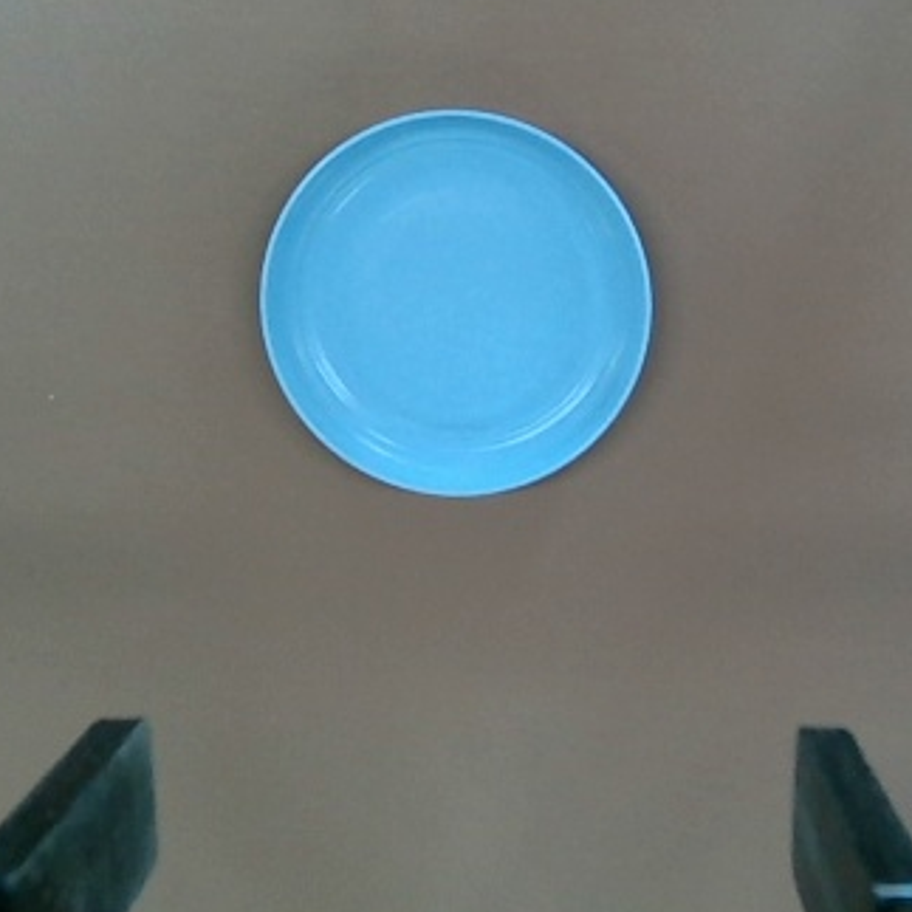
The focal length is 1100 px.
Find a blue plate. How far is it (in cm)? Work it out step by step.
Location: (453, 272)
Endpoints: (261, 303), (650, 303)
Apparent size = 650 - 261 = 389 px
Real size ≈ 20.0 cm
Depth = focal length × real size / apparent size = 1100 × 20.0 / 389 = 56.6 cm
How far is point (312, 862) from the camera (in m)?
0.644
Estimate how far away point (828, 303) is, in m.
0.575
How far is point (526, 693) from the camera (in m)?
0.621
